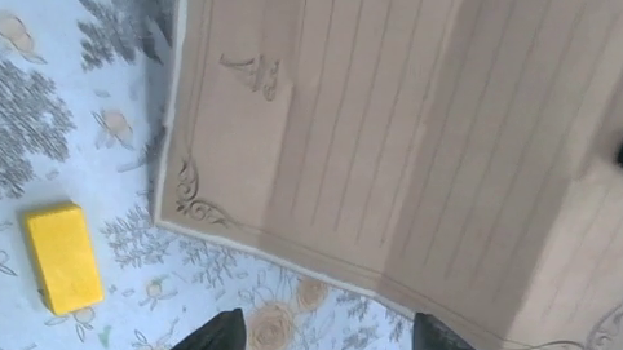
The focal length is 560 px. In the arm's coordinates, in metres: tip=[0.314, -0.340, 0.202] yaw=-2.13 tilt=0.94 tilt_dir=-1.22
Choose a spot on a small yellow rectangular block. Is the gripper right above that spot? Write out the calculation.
Small yellow rectangular block: at (57, 231)
Spot straight below the gripper: (98, 238)
Gap right in the image ≈ -0.022 m
Gap up in the image ≈ 0.006 m
Image right, in the arm's axes = (cos(yaw), sin(yaw)) = (cos(-2.13), sin(-2.13)) = (-0.531, -0.848)
Image up, in the arm's axes = (-sin(yaw), cos(yaw)) = (0.848, -0.531)
Move = gap right × image right + gap up × image up = -0.022 × (-0.531, -0.848) + 0.006 × (0.848, -0.531) = (0.017, 0.015) m
Target = tip + move = (0.314, -0.340) + (0.017, 0.015) = (0.331, -0.325) m
Distance to move = √(0.017² + 0.015²) = 0.023 m
Lined up (within 0.02 m)? 0.023 ≥ 0.02, so no
